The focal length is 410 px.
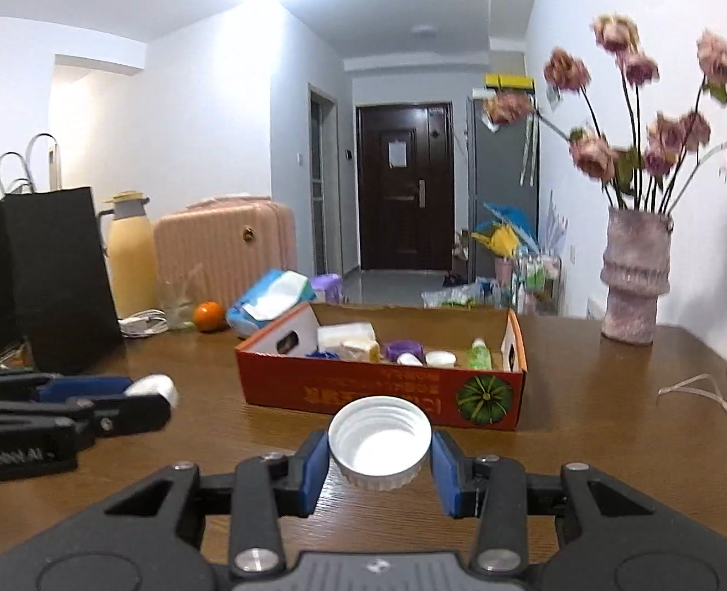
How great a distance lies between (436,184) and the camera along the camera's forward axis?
4.831 m

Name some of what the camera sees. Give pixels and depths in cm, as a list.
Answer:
- white screw cap (380, 441): 14.4 cm
- black bag (47, 281): 53.4 cm

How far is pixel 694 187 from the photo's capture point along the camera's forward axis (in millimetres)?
659

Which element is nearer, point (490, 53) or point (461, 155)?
point (490, 53)

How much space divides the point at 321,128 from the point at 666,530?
4.643m

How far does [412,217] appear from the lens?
196.40 inches

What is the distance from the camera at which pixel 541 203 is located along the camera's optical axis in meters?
2.827

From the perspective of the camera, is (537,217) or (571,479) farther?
(537,217)

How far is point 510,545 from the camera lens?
0.056m

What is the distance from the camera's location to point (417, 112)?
183.57 inches

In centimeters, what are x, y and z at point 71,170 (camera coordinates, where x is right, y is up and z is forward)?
(-309.5, 142.6, 343.0)

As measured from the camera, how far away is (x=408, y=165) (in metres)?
4.857

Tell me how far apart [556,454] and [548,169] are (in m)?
2.633

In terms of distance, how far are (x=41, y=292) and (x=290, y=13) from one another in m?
3.535

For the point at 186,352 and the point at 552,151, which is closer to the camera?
the point at 186,352

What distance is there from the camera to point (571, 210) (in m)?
1.918

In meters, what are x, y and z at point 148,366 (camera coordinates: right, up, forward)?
(-0.360, -0.109, 0.615)

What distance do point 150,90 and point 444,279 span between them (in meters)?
3.659
